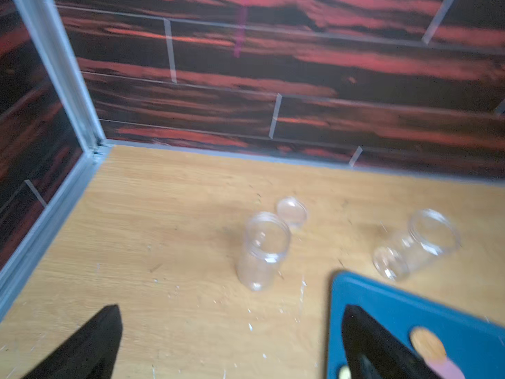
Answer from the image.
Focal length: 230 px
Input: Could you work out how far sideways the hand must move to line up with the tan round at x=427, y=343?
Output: Right by 29.0 cm.
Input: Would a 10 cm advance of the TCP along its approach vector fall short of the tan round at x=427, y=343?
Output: Yes.
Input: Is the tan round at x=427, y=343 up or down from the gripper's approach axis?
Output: Down.
